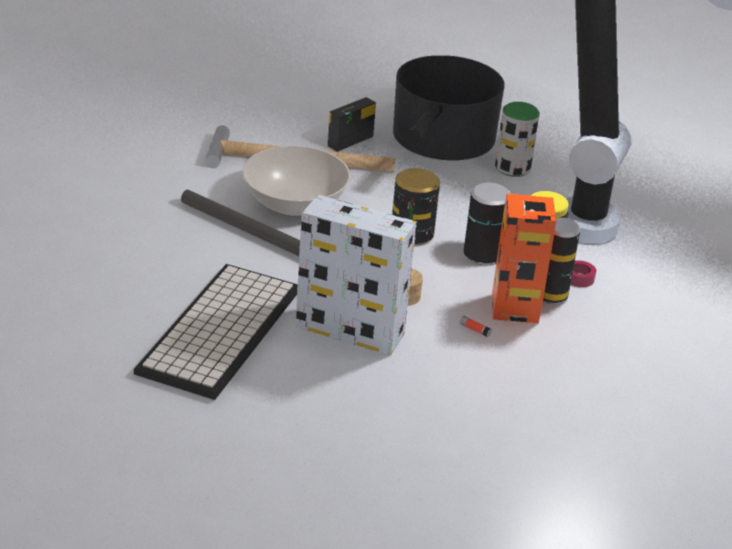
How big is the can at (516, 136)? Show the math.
Actual span ≈ 13.4 cm
Endpoints: (511, 176), (522, 102)
Apparent span = √((522 - 511)² + (176 - 102)²) = 75 px
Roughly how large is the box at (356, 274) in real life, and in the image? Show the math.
Actual span ≈ 16.6 cm
Endpoints: (298, 268), (409, 280)
Apparent span = √((409 - 298)² + (280 - 268)²) = 112 px
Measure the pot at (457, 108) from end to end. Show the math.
Actual span ≈ 19.3 cm
Endpoints: (394, 102), (500, 113)
Apparent span = √((500 - 394)² + (113 - 102)²) = 107 px
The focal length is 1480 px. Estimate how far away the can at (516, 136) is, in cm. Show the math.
Depth = focal length × actual span / apparent span = 1480 × 13.4 / 75 = 264.4 cm
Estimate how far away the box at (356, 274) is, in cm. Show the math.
Depth = focal length × actual span / apparent span = 1480 × 16.6 / 112 = 219.4 cm
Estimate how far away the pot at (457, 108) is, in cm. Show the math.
Depth = focal length × actual span / apparent span = 1480 × 19.3 / 107 = 267.0 cm
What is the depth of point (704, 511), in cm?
197.7
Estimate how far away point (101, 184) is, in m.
2.546
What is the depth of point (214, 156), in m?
2.603
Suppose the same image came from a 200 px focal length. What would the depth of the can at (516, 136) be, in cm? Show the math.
Depth = focal length × actual span / apparent span = 200 × 13.4 / 75 = 35.7 cm
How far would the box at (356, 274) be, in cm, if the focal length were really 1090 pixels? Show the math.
Depth = focal length × actual span / apparent span = 1090 × 16.6 / 112 = 161.6 cm
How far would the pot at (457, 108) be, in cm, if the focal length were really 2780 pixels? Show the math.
Depth = focal length × actual span / apparent span = 2780 × 19.3 / 107 = 501.4 cm
